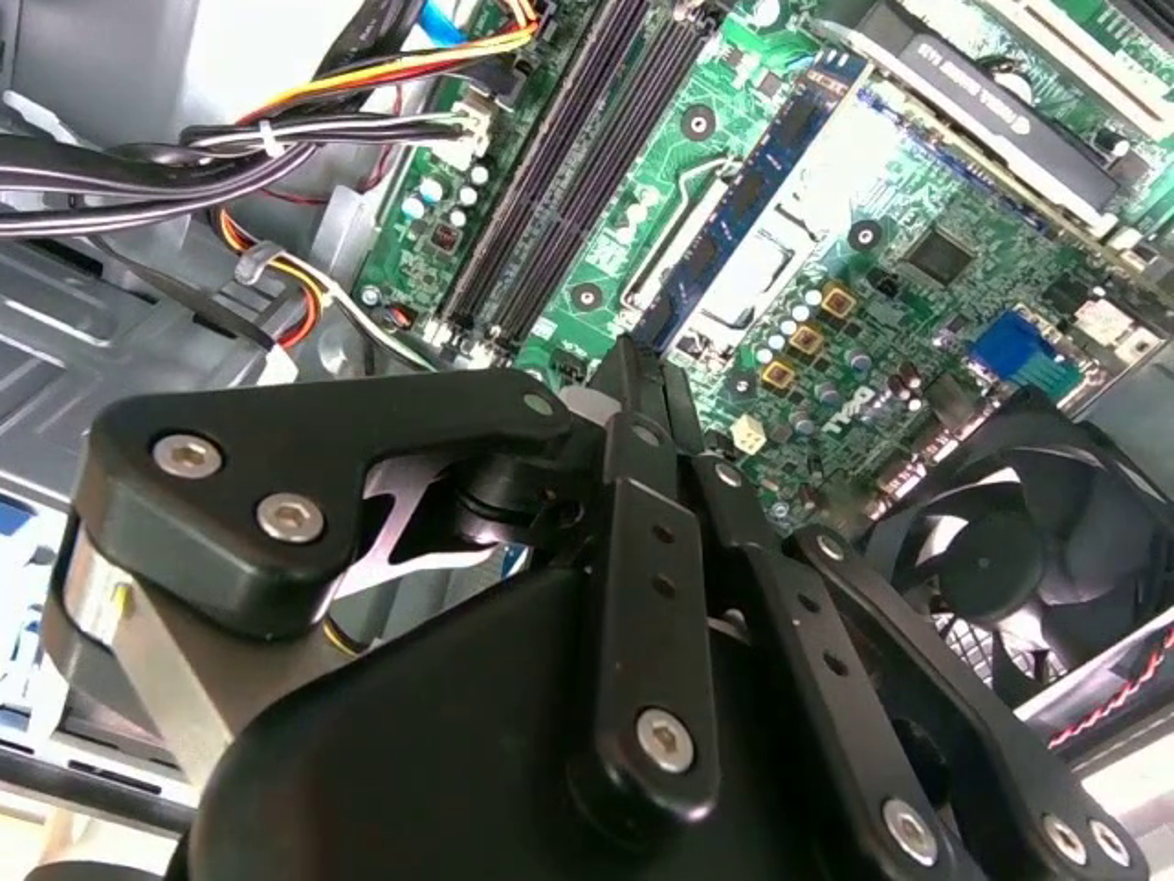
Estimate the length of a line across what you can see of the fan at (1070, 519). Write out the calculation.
Real size ≈ 6.5 cm
Endpoints: (964, 621), (1130, 463)
Apparent size = sqrt((1130 - 964)^2 + (621 - 463)^2) = 229 px
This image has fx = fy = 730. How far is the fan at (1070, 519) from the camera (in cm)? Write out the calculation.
Distance = focal length * real size / apparent size = 730 * 6.5 / 229 = 20.7 cm
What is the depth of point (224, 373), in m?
0.215
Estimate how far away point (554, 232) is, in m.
0.265
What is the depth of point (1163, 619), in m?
0.172
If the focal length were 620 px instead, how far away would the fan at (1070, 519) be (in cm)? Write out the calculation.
Distance = focal length * real size / apparent size = 620 * 6.5 / 229 = 17.6 cm
